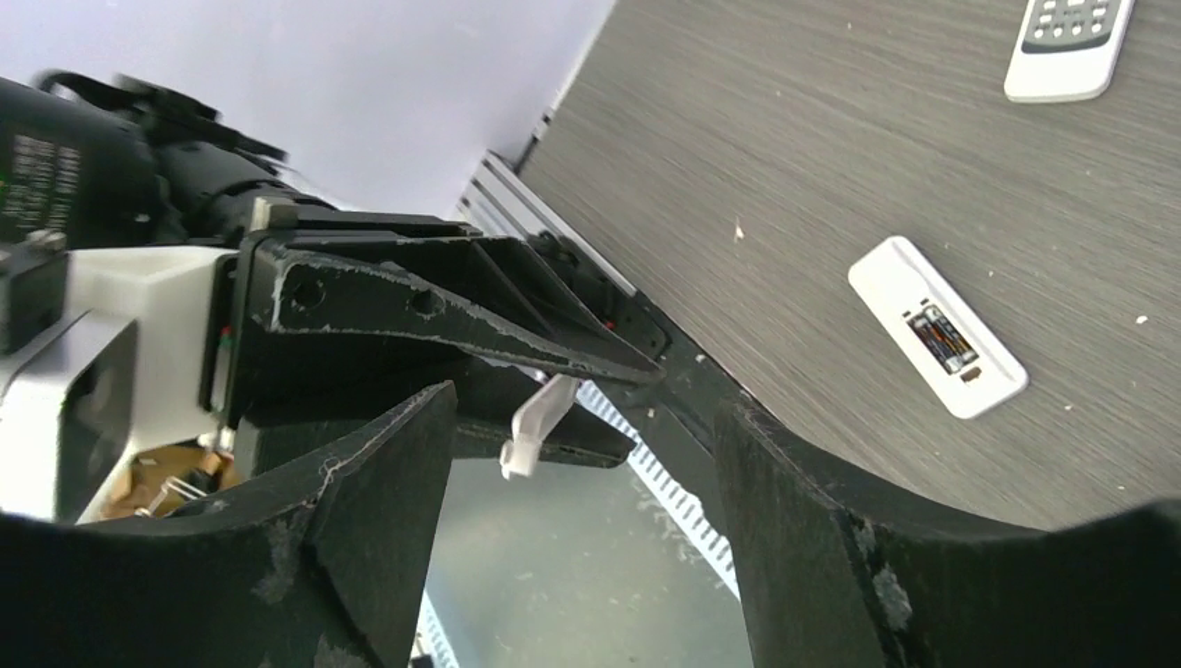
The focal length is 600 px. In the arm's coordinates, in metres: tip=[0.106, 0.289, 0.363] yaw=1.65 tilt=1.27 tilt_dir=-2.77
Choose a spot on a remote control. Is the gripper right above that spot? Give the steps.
Remote control: pixel (1071, 48)
Where the gripper would land: (946, 466)
Gap right in the image ≈ 0.109 m
Gap up in the image ≈ 0.252 m
Image right, in the arm's axes = (cos(yaw), sin(yaw)) = (cos(1.65), sin(1.65)) = (-0.079, 0.997)
Image up, in the arm's axes = (-sin(yaw), cos(yaw)) = (-0.997, -0.079)
Move = gap right × image right + gap up × image up = 0.109 × (-0.079, 0.997) + 0.252 × (-0.997, -0.079) = (-0.260, 0.089) m
Target = tip + move = (0.106, 0.289) + (-0.260, 0.089) = (-0.154, 0.378) m
Distance to move = √((-0.260)² + 0.089²) = 0.275 m
Lined up (within 0.02 m)? 0.275 ≥ 0.02, so no
